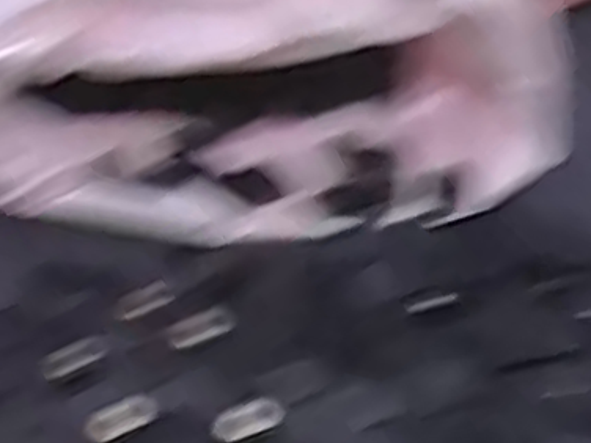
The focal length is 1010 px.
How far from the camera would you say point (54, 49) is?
23.40 inches

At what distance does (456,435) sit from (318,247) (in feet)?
0.56

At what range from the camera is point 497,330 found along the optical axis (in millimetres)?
622

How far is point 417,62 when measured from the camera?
2.664ft

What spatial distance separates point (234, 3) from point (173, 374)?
22.7cm

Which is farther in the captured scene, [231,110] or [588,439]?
[231,110]

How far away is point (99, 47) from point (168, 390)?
0.21m

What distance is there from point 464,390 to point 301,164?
0.767ft

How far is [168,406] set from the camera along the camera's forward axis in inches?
22.63

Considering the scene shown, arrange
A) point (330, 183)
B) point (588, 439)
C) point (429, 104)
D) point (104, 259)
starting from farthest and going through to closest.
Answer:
point (429, 104)
point (330, 183)
point (104, 259)
point (588, 439)

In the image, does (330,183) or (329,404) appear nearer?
(329,404)

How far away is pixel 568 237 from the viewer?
69.3 centimetres

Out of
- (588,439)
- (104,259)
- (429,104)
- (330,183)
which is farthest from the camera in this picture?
(429,104)

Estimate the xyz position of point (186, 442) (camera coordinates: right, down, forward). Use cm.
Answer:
(-5.9, 11.9, 55.5)

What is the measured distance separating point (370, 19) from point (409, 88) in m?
0.18

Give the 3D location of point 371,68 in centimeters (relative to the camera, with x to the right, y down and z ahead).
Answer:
(6.2, -12.5, 81.8)

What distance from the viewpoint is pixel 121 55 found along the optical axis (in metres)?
0.61

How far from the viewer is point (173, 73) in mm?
623

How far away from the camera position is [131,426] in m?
0.55

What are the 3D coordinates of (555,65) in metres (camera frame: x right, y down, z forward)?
(0.189, -0.114, 0.727)

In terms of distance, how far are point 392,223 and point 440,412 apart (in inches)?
6.56

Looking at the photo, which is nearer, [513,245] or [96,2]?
[96,2]

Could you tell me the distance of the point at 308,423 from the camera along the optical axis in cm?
57.3
